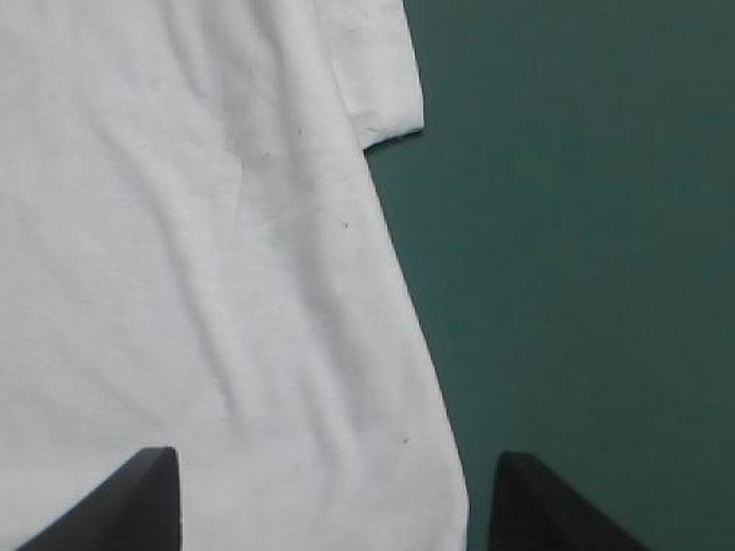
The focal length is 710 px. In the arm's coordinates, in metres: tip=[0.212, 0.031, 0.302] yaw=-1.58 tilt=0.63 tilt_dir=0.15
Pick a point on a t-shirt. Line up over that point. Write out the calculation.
T-shirt: at (131, 251)
Spot straight below the gripper: (379, 504)
Gap right in the image ≈ -0.130 m
Gap up in the image ≈ 0.126 m
Image right, in the arm's axes = (cos(yaw), sin(yaw)) = (cos(-1.58), sin(-1.58)) = (-0.009, -1.000)
Image up, in the arm's axes = (-sin(yaw), cos(yaw)) = (1.000, -0.009)
Move = gap right × image right + gap up × image up = -0.130 × (-0.009, -1.000) + 0.126 × (1.000, -0.009) = (0.127, 0.129) m
Goal = tip + move = (0.212, 0.031) + (0.127, 0.129) = (0.339, 0.160) m
Distance to move = √(0.127² + 0.129²) = 0.181 m
Lined up before the move (within 0.02 m)? 0.181 ≥ 0.02, so no
